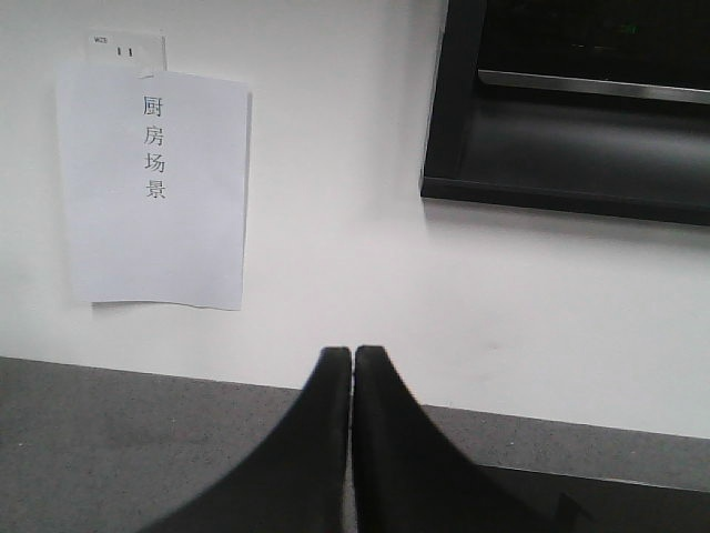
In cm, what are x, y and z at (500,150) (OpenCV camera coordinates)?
(14.5, -11.2, 59.1)

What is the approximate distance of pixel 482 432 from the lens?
0.708 metres

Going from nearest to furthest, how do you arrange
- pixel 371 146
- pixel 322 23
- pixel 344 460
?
pixel 344 460 < pixel 322 23 < pixel 371 146

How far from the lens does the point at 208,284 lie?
71.7 cm

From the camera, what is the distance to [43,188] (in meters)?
0.684

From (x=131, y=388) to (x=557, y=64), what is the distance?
25.31 inches

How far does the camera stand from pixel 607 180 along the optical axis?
0.593 m

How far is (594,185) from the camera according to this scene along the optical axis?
59.4 centimetres

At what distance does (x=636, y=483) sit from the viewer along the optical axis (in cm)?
64.2

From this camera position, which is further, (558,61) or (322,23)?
(322,23)

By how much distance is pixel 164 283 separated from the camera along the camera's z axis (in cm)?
71.5

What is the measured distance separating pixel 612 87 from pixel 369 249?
316mm

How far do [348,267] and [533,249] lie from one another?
225mm

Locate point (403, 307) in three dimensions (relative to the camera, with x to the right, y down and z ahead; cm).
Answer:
(5.1, 6.6, 71.1)

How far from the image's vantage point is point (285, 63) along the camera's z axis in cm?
61.6

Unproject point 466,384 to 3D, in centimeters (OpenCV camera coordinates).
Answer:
(13.6, 17.1, 73.9)

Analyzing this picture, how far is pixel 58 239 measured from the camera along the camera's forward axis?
707 millimetres

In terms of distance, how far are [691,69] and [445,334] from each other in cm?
39.5

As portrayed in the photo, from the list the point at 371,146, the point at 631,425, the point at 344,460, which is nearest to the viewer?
the point at 344,460

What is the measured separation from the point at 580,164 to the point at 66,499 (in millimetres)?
629

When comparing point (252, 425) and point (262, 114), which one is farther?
point (252, 425)

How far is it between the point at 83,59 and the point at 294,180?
26.8cm
